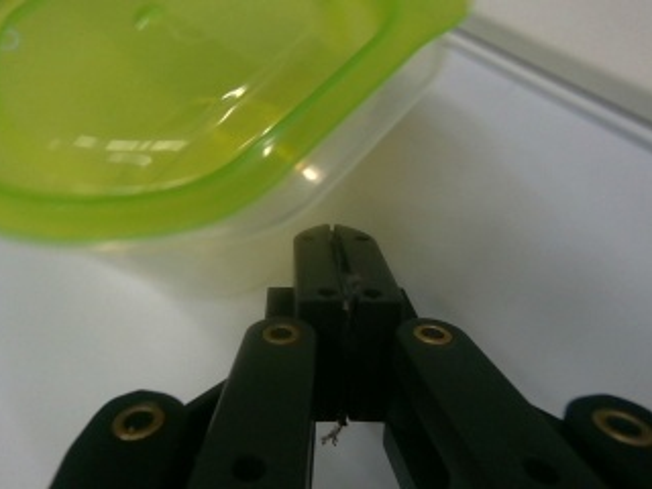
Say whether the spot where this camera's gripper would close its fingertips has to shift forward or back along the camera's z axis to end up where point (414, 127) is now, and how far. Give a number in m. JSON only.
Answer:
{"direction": "forward", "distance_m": 0.033}

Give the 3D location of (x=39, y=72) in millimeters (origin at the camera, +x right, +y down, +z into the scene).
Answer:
(-114, -69, 165)

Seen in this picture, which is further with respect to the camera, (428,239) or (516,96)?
(516,96)

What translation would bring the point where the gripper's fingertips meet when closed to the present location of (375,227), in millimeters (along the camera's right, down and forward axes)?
(15, -13, 17)

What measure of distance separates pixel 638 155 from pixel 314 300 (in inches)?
4.54

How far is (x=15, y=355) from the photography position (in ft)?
0.373

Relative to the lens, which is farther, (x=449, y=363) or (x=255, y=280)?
(x=255, y=280)

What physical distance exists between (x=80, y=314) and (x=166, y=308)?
0.025 m

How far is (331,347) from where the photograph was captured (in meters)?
0.078

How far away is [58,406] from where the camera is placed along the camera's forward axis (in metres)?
0.107

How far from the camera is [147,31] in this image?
0.571ft

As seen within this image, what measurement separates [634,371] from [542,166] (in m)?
0.060

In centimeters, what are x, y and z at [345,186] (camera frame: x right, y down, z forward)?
(0.5, -1.6, 12.6)

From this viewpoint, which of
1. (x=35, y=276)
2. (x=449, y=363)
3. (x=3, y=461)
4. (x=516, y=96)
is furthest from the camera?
(x=516, y=96)

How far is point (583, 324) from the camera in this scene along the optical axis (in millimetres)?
113

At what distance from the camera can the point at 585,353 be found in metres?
0.110

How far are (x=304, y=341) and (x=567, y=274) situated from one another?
82 mm

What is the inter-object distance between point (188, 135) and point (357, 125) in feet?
0.172

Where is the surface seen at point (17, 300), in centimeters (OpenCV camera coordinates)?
(-9.1, 1.7, 12.2)

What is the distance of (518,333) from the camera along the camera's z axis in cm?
11.3

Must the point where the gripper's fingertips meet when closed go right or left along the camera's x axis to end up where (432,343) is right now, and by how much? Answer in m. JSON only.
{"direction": "right", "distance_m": 0.018}

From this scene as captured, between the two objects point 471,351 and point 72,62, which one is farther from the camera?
point 72,62

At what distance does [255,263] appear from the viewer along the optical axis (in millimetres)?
106

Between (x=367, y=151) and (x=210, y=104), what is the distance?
0.056 metres

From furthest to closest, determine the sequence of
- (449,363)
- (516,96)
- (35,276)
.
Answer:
(516,96) → (35,276) → (449,363)

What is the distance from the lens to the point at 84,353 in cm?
11.4

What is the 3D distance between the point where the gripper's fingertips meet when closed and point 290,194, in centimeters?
2.3
